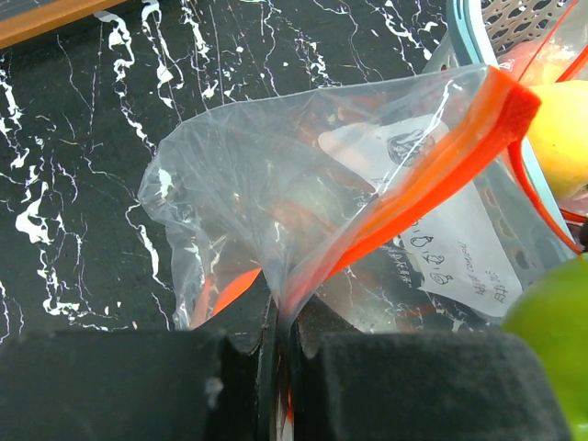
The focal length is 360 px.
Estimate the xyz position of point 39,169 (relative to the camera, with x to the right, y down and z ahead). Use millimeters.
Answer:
(-232, -50, 333)

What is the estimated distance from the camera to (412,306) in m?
0.34

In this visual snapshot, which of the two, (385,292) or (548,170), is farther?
(385,292)

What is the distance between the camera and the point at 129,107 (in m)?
0.35

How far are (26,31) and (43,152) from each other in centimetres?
11.0

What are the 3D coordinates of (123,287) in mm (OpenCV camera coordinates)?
(-148, 58, 324)

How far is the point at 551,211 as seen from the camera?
183 millimetres

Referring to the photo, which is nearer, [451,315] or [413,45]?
[451,315]

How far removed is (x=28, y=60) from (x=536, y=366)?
0.45 meters

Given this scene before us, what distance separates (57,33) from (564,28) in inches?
17.63

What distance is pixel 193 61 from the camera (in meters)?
0.36

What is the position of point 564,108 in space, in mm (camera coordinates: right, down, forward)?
(172, -71, 220)

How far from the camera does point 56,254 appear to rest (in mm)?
324

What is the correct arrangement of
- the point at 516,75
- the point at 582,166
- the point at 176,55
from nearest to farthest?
the point at 582,166 < the point at 516,75 < the point at 176,55

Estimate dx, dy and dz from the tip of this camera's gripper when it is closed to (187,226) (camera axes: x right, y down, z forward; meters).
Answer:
(-0.090, -0.016, 0.185)

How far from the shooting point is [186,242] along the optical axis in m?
0.33

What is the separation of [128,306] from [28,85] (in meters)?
0.23

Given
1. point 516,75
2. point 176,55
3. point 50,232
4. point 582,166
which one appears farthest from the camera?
point 176,55

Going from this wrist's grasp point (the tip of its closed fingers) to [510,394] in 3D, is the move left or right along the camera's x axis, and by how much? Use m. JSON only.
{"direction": "right", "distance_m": 0.021}

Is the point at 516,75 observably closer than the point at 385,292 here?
Yes

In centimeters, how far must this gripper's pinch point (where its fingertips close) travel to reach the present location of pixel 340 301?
20.0

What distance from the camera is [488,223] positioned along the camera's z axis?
0.23 meters

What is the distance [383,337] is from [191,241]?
1.032ft

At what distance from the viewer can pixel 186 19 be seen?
0.36m

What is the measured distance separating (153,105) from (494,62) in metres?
0.29

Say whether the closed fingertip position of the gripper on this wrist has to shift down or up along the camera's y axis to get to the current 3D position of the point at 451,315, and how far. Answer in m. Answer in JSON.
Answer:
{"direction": "down", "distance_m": 0.069}

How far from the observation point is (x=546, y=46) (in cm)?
27.4
